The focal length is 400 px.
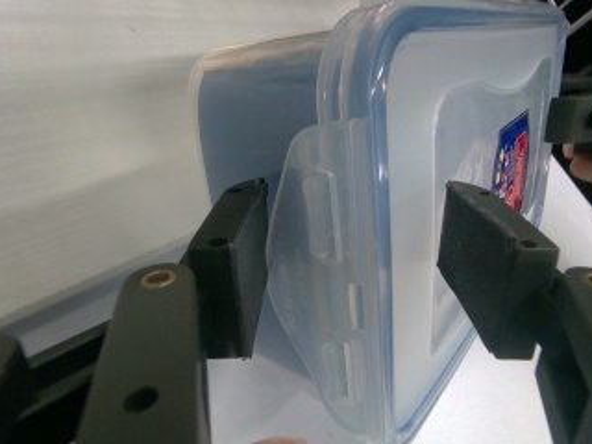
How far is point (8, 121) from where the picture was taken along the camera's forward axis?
0.147m

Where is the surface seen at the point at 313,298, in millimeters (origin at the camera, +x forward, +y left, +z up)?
(114, -5, -22)

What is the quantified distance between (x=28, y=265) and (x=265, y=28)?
0.200m

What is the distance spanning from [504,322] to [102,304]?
122mm

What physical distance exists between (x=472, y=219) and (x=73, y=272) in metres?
0.123

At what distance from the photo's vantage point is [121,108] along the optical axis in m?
0.176

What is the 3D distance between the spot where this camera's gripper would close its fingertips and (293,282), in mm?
29

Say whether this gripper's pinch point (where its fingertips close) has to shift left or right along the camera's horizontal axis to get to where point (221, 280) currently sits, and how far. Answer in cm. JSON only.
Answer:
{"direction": "left", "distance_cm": 2.8}

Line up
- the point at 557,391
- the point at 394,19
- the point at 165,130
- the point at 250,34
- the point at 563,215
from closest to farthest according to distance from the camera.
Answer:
the point at 557,391
the point at 394,19
the point at 165,130
the point at 250,34
the point at 563,215

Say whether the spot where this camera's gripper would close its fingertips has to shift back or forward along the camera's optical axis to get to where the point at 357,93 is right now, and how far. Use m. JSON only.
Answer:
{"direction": "back", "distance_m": 0.021}

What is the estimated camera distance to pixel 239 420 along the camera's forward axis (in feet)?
0.471

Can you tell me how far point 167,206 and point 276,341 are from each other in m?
0.069

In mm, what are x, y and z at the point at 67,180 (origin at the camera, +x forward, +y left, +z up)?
(148, 80, 15)

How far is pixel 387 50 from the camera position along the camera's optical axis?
0.088m

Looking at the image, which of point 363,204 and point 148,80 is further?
point 148,80

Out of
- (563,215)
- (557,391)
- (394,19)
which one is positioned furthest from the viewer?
(563,215)

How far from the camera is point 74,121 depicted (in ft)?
0.528

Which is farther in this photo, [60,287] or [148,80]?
[148,80]

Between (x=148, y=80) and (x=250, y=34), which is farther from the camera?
(x=250, y=34)

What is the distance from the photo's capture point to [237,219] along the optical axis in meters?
0.090

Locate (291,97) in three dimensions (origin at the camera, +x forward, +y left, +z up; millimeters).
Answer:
(103, 1, 32)

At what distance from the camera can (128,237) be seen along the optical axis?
0.151 metres

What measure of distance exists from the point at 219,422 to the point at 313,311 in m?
0.057

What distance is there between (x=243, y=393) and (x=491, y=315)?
0.097 m

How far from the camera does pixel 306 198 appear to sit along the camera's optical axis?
10.2 centimetres

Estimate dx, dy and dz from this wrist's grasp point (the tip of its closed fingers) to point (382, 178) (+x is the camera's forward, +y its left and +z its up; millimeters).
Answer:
(-17, -6, 5)

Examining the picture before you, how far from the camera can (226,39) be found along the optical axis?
0.236m
